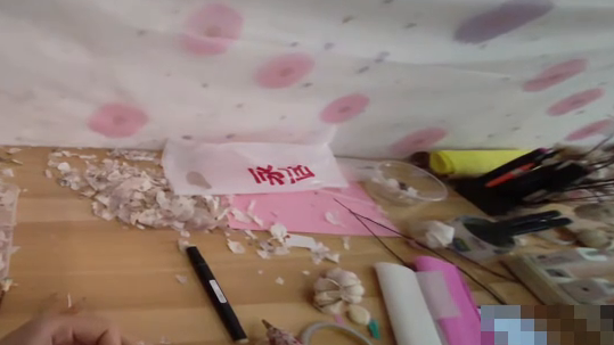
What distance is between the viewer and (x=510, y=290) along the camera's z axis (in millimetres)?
763

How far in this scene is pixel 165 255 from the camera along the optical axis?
444mm

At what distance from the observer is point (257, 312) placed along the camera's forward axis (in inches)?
18.03

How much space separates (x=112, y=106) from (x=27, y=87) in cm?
13.0

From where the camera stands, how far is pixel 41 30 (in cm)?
33.5

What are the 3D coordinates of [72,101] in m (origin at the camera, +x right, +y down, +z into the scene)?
(-0.303, -0.140, 0.439)

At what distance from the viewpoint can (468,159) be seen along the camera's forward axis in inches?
38.46

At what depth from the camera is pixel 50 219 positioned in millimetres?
386

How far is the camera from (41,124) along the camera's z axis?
441 mm

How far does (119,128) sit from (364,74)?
15.09 inches

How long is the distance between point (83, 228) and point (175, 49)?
1.093 feet

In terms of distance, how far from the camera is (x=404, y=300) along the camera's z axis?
579 millimetres

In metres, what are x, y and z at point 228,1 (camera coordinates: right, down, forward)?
(-0.082, -0.258, 0.429)

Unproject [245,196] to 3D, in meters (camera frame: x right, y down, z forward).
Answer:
(-0.091, 0.053, 0.630)

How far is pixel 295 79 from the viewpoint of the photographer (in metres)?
0.601
